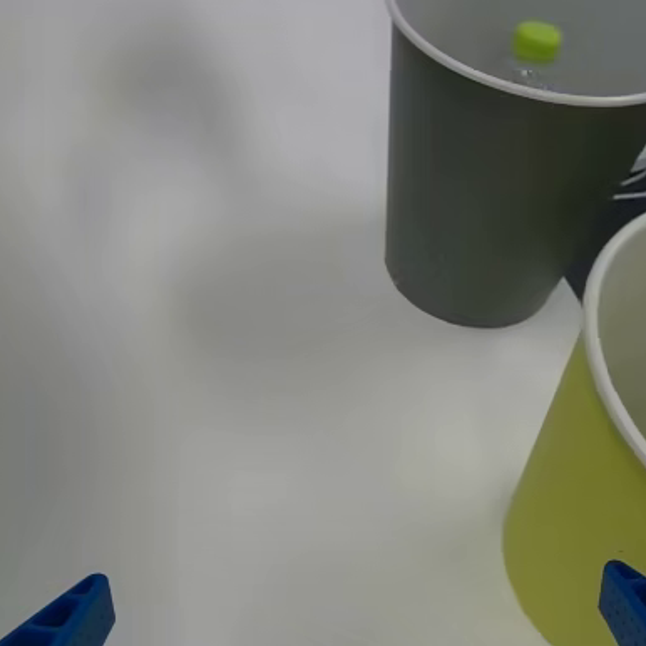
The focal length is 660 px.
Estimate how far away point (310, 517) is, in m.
0.458
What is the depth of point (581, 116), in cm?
36.7
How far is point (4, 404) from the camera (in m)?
0.483
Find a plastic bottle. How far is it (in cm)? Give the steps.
Position in the image: (534, 44)
Endpoints: (512, 51), (557, 57)
Span in the image = √((557 - 512)² + (57 - 51)²) = 45 px
Actual span ≈ 3.0 cm
Distance from the camera = focal length × actual span / span in the image = 660 × 3.0 / 45 = 44.0 cm
